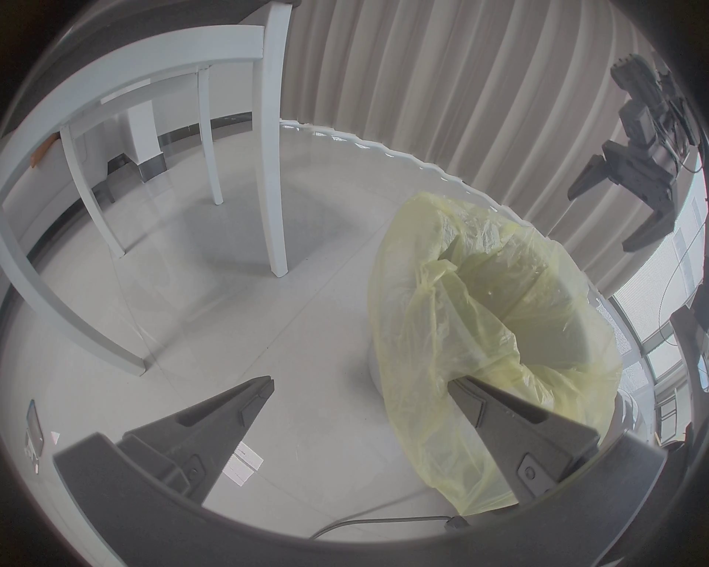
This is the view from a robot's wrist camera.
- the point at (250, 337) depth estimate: 29 cm
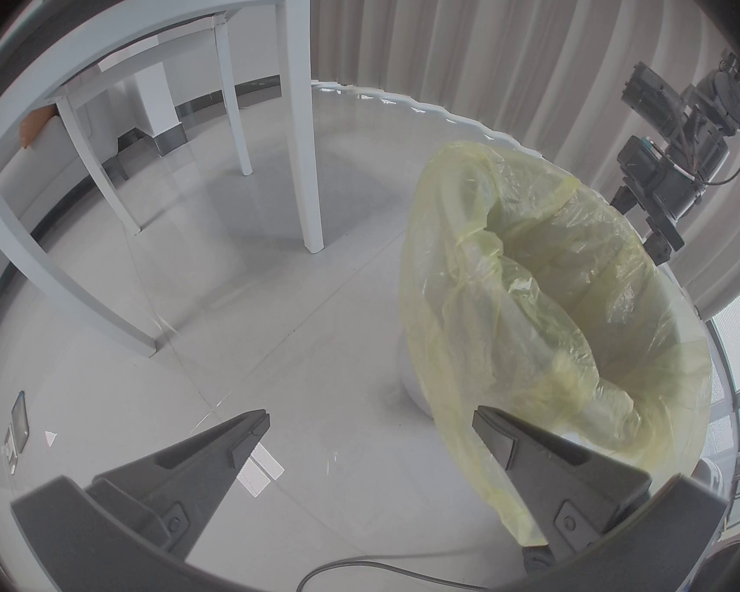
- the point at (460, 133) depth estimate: 86 cm
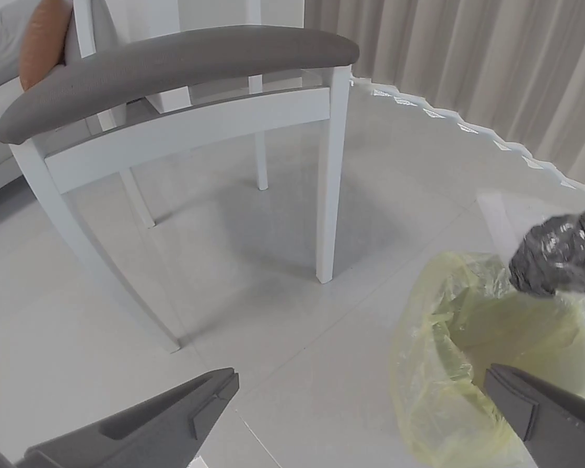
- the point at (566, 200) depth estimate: 75 cm
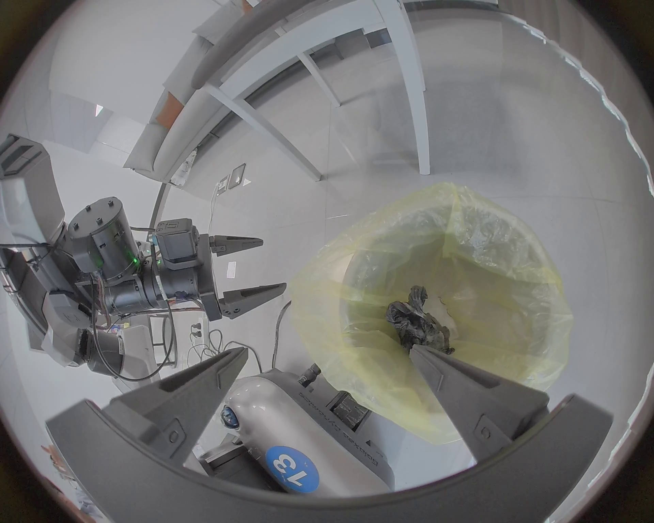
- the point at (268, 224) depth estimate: 62 cm
